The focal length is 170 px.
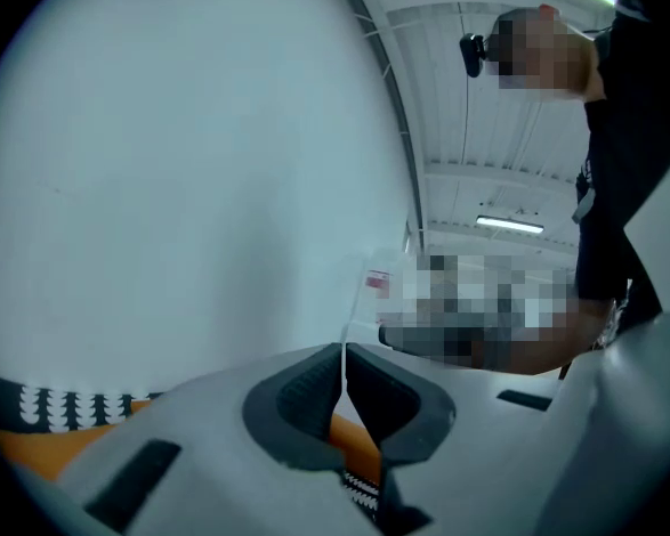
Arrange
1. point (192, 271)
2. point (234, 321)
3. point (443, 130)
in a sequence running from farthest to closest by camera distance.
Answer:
point (443, 130) > point (234, 321) > point (192, 271)

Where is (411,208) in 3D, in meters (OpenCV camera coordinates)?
(1.300, -1.016, 2.676)

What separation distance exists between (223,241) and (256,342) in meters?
0.345

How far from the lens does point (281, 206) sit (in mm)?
522

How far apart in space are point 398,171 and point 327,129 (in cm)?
134.4

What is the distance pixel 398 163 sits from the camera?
1.604 m

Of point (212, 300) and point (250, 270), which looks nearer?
point (212, 300)

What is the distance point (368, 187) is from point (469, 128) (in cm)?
151.3

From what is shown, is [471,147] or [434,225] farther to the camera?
[434,225]

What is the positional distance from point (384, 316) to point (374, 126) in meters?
1.307

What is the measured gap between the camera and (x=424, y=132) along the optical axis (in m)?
1.490

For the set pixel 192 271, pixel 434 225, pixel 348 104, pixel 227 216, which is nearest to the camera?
pixel 192 271

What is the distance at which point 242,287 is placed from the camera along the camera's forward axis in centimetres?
46.0

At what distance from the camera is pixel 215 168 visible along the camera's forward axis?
12.67 inches

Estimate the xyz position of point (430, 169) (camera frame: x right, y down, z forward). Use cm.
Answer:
(127.4, -130.9, 190.2)

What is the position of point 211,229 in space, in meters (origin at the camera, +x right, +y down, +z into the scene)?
(-0.294, -0.088, 0.356)

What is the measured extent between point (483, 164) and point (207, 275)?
280.9cm

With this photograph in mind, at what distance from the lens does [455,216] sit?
2.933 metres

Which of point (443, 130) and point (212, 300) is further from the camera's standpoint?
point (443, 130)

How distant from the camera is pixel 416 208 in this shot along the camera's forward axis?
2.917 meters

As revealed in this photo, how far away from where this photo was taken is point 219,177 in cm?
33.8

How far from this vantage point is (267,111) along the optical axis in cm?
37.7

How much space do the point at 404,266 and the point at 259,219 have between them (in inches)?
33.89
